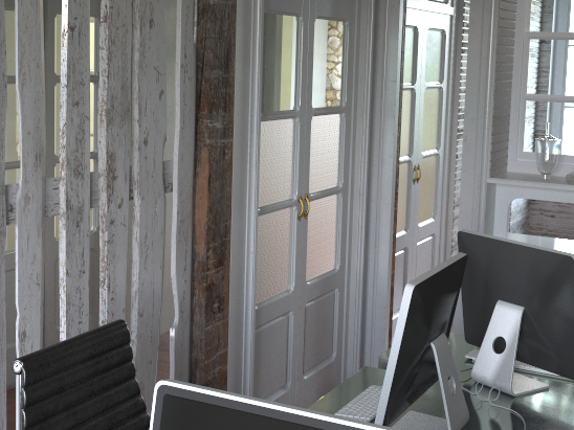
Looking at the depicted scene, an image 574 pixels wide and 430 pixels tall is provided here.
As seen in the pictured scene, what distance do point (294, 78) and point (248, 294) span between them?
1014 mm

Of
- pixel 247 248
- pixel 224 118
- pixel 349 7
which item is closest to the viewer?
pixel 224 118

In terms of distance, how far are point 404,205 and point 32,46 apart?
3309mm

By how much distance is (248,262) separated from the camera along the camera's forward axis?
3863 mm

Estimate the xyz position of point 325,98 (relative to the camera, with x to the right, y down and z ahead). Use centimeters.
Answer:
(19, -57, 450)

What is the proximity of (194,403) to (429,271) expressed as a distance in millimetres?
1078

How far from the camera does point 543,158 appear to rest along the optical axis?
15.2 feet

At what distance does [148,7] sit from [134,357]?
4.01 ft

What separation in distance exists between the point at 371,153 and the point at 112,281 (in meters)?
2.12

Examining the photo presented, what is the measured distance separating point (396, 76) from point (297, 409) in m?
3.46

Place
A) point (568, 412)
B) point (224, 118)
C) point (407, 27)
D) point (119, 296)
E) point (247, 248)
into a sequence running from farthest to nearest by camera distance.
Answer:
point (407, 27) → point (247, 248) → point (224, 118) → point (119, 296) → point (568, 412)

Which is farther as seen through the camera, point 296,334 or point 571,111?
point 571,111

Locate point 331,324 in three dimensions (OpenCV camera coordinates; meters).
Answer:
(0.23, 0.57, 4.84)

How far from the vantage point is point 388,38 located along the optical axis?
4.80 meters

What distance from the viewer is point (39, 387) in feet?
7.85

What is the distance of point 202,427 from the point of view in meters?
1.64

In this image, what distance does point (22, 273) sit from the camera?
278 centimetres

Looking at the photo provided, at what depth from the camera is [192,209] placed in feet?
11.7

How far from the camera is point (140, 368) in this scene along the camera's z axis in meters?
3.37

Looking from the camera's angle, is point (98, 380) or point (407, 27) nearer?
point (98, 380)

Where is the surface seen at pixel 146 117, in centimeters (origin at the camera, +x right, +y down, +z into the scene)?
(-49, -34, 322)

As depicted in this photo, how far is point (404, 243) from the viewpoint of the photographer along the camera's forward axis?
5.65 m

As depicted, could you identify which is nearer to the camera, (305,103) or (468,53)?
(305,103)
